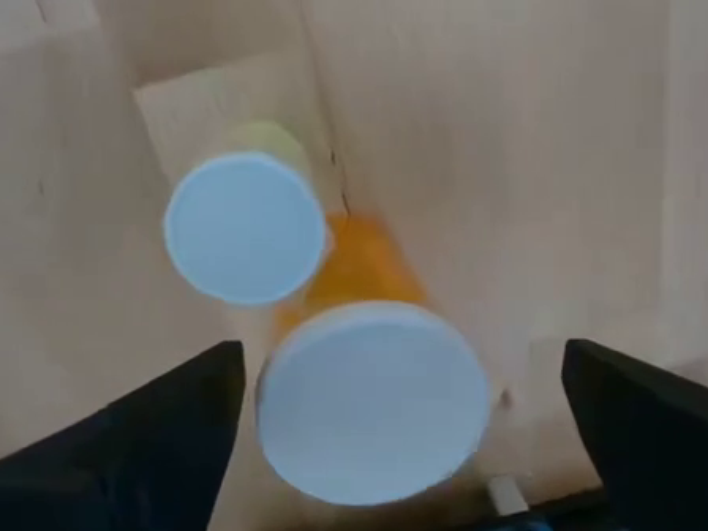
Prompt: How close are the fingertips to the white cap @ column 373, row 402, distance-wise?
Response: 0.7 in.

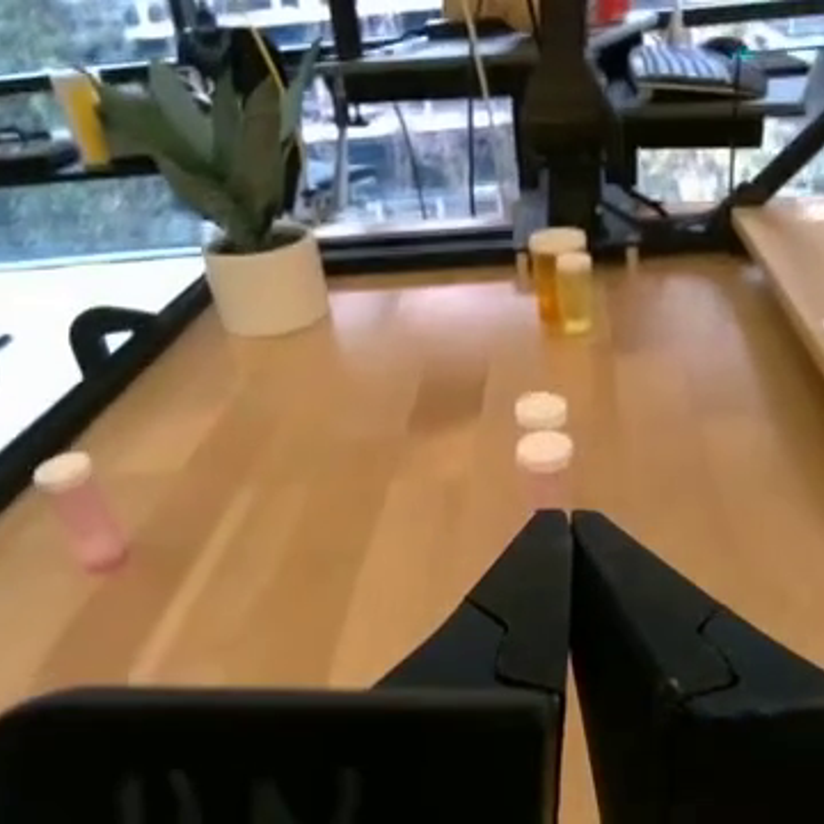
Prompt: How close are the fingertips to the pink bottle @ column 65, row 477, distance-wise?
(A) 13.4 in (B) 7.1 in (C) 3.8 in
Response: A

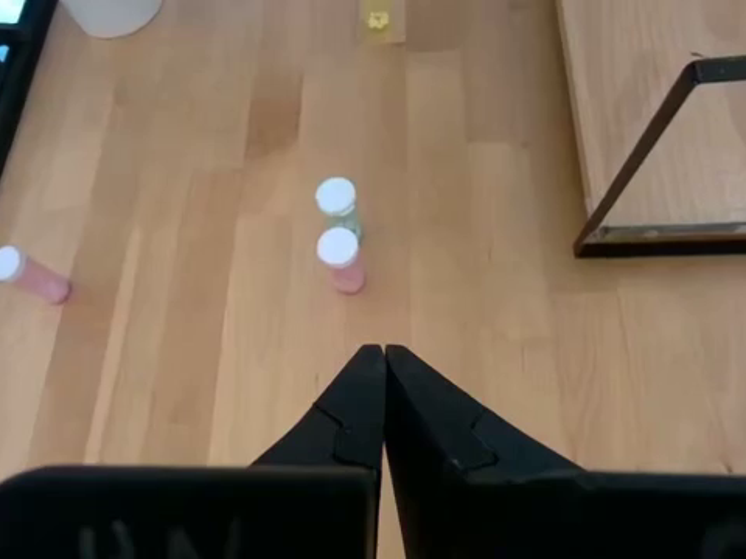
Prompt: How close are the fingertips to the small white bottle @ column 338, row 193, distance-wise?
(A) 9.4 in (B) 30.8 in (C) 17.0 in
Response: A

